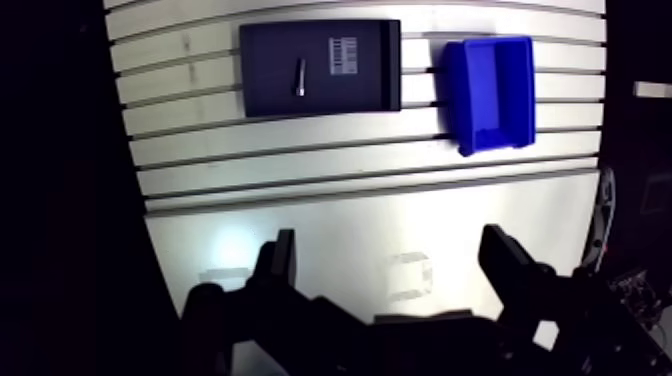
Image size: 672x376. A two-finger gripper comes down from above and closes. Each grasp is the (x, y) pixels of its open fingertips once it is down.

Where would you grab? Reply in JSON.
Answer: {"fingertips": [[449, 114], [477, 108]]}

